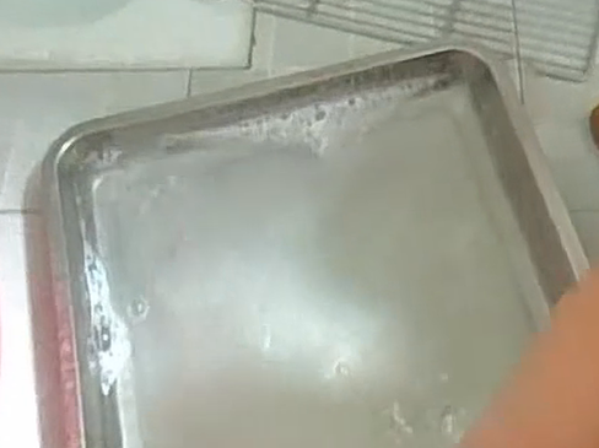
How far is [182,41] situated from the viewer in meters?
0.80

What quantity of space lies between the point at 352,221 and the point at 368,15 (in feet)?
0.73

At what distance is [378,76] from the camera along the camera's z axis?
710 millimetres

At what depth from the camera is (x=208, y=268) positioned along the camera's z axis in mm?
669

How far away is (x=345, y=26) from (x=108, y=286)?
1.067 ft

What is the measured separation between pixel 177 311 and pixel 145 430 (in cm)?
9.3

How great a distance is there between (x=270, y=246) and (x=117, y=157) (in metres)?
0.15

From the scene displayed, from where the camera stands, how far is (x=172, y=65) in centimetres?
79.6

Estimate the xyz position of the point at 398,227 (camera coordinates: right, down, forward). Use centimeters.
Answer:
(8.0, 0.2, 67.3)

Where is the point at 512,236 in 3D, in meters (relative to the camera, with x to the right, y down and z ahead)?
(0.167, 0.009, 0.653)

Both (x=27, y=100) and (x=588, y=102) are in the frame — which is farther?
(x=27, y=100)

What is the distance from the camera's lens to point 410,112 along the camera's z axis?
71.4 centimetres

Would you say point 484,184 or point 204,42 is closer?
point 484,184

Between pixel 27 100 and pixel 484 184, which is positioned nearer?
pixel 484 184

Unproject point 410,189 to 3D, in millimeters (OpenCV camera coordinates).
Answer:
(91, -29, 687)

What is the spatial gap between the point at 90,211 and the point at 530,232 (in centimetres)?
35.5

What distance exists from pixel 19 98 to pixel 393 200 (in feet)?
1.23

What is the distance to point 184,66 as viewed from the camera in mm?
787

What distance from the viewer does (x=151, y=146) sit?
709 mm

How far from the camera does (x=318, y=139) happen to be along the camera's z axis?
714mm

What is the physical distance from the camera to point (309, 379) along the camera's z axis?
62.0cm
